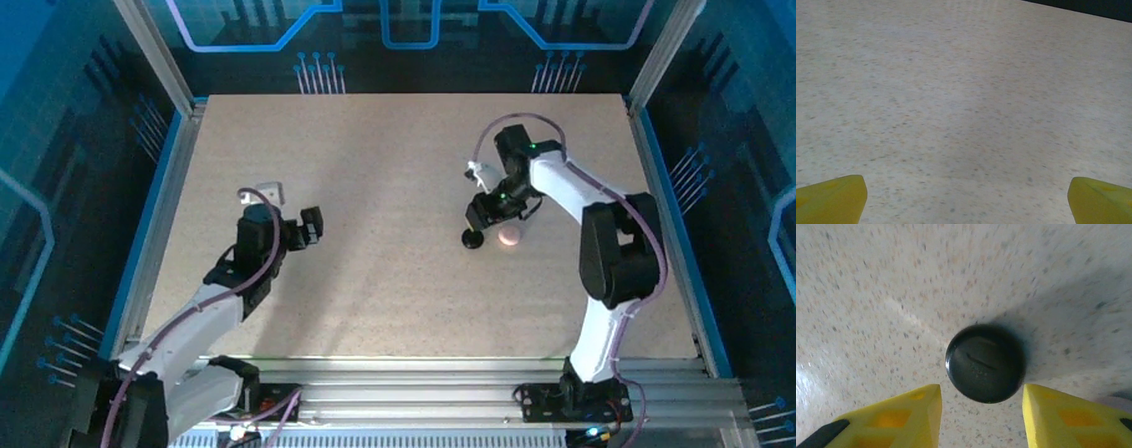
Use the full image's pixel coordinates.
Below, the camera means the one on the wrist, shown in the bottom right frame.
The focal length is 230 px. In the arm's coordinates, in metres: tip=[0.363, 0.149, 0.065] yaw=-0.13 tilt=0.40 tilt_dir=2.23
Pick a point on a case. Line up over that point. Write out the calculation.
Case: at (1110, 400)
Spot straight below the gripper: (1000, 361)
Error right in the picture: about 0.059 m
Error up in the picture: about -0.021 m
Picture right, in the arm's axes = (cos(yaw), sin(yaw)) = (cos(-0.13), sin(-0.13)) = (0.992, -0.130)
Picture up, in the arm's axes = (-sin(yaw), cos(yaw)) = (0.130, 0.992)
Move = error right * picture right + error up * picture up = 0.059 * (0.992, -0.130) + (-0.021) * (0.130, 0.992) = (0.056, -0.029) m
New position = tip + move = (0.363, 0.149) + (0.056, -0.029) = (0.419, 0.120) m
Length of the move = sqrt(0.056^2 + (-0.029)^2) = 0.063 m
Lined up before moving (within 0.02 m)? 0.063 >= 0.02, so no
